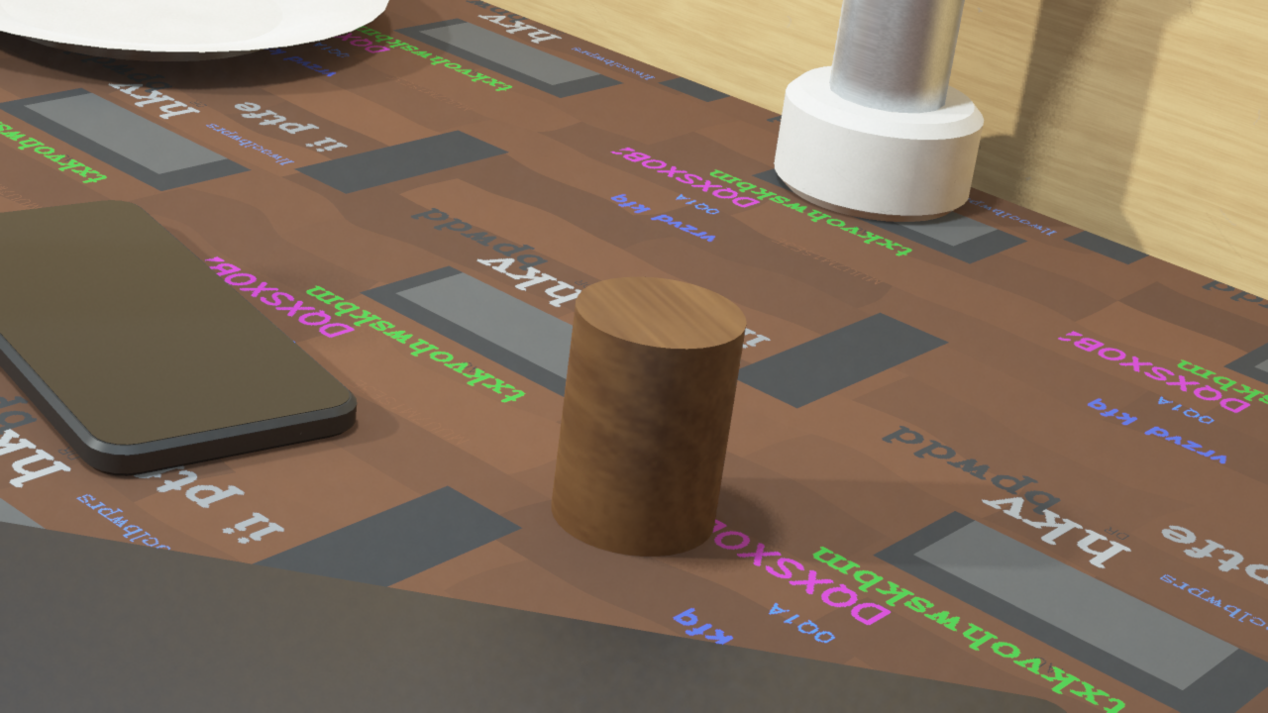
the phone at pixel (149,346) z-depth ... 0.554 m
the cylinder at pixel (646,415) z-depth ... 0.489 m
point (88,188) z-depth ... 0.667 m
point (789,553) z-depth ... 0.514 m
point (85,558) z-depth ... 0.452 m
